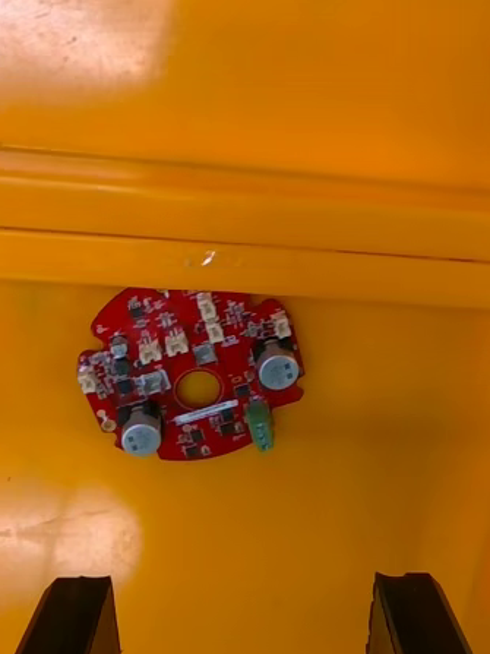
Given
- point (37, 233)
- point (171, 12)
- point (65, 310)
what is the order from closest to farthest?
point (37, 233) → point (171, 12) → point (65, 310)

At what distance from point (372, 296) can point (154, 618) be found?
0.210 metres

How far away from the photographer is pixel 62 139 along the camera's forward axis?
219mm

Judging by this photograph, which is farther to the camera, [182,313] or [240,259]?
[182,313]

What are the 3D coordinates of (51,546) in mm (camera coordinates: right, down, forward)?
(-91, 104, 272)

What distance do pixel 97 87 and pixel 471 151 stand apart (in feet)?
0.497

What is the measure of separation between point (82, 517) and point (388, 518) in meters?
0.148

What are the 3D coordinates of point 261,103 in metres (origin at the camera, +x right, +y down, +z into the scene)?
(0.006, -0.087, 0.222)

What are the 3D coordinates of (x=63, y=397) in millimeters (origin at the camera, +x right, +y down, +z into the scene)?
(-79, 30, 249)

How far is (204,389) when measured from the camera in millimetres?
251

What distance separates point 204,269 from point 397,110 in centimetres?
11.4

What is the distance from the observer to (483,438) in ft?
0.907

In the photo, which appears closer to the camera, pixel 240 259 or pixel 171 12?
pixel 240 259

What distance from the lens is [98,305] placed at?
0.238 m

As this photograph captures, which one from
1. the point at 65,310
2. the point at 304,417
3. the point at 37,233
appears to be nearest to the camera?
the point at 37,233

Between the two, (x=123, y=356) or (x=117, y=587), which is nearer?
(x=123, y=356)

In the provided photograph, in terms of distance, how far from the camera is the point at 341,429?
268mm

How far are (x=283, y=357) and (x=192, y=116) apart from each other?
100 millimetres

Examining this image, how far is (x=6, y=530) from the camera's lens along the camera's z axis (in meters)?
0.267

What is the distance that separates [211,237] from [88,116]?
0.087 m

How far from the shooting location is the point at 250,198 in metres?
0.169

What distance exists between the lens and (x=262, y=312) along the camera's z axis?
23.4 cm

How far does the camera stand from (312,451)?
27.0 cm
